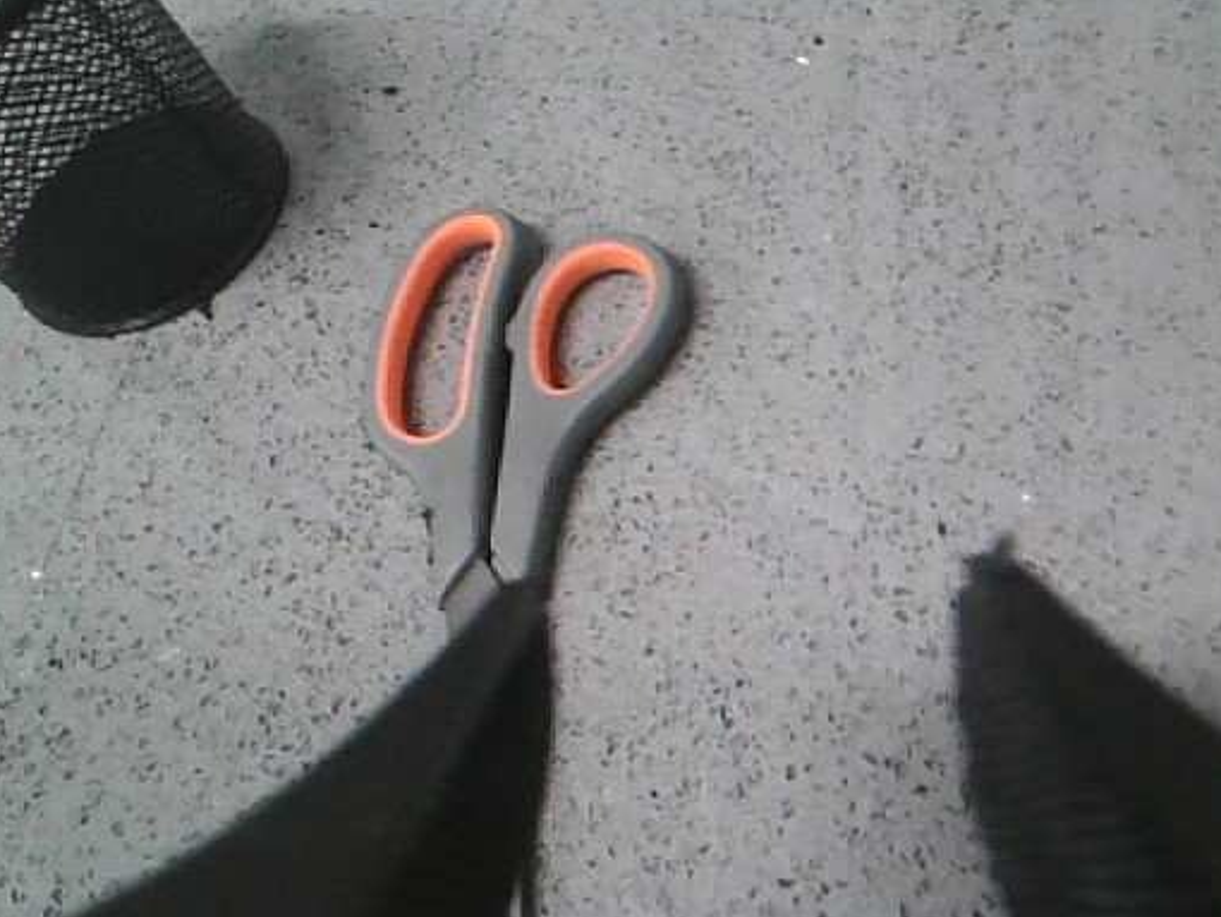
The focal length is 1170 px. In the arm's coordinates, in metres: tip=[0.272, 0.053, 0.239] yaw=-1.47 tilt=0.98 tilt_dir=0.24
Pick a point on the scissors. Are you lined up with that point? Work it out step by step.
Scissors: at (520, 386)
Going straight down, the gripper lands at: (910, 879)
Gap right in the picture ≈ -0.080 m
Gap up in the picture ≈ 0.108 m
Picture right, in the arm's axes = (cos(yaw), sin(yaw)) = (cos(-1.47), sin(-1.47)) = (0.101, -0.995)
Picture up, in the arm's axes = (-sin(yaw), cos(yaw)) = (0.995, 0.101)
Move = gap right × picture right + gap up × picture up = -0.080 × (0.101, -0.995) + 0.108 × (0.995, 0.101) = (0.099, 0.091) m
New position = tip + move = (0.272, 0.053) + (0.099, 0.091) = (0.371, 0.144) m
Length of the move = √(0.099² + 0.091²) = 0.134 m
Lined up (within 0.02 m)? 0.134 ≥ 0.02, so no
